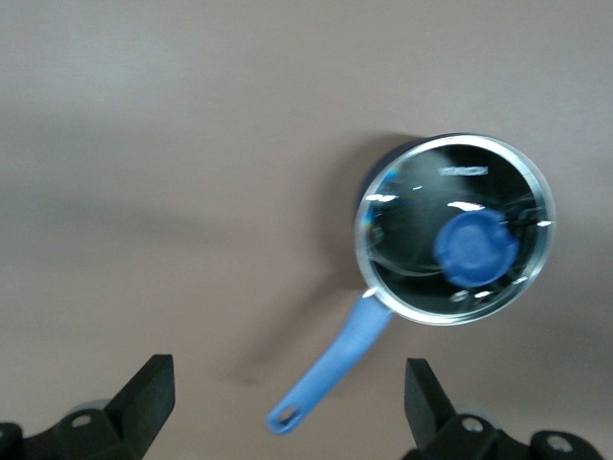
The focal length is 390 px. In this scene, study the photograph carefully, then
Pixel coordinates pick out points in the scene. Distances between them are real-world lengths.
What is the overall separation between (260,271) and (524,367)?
13.45 inches

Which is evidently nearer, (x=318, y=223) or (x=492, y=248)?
(x=492, y=248)

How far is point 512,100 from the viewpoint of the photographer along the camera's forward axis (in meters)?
0.397

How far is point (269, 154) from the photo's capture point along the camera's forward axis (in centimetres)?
41.3

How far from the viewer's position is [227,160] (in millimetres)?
415

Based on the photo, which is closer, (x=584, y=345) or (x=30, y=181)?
(x=30, y=181)

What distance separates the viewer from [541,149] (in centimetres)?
40.8

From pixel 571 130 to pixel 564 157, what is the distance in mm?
29

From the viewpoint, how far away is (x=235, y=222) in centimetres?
43.1

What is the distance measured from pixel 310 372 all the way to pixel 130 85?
334mm

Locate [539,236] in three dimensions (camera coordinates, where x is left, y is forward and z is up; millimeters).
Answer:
(-216, 358, -6)

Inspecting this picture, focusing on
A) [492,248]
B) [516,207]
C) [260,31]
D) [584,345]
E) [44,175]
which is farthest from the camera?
[584,345]

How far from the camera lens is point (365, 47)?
0.387 meters

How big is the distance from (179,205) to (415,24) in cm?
30.4

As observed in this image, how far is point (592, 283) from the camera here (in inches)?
17.51

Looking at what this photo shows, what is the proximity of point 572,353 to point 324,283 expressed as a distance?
317 mm

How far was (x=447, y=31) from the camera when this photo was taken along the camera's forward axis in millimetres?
382

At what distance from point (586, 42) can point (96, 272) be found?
56.9 centimetres

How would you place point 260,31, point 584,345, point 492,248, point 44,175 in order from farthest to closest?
point 584,345
point 44,175
point 260,31
point 492,248

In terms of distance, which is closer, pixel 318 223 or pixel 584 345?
pixel 318 223

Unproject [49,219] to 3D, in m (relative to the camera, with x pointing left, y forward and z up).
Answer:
(0.281, 0.432, 0.011)

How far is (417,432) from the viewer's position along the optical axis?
133 millimetres

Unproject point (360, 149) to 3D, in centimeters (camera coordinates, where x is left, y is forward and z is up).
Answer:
(-5.7, 41.1, 8.4)
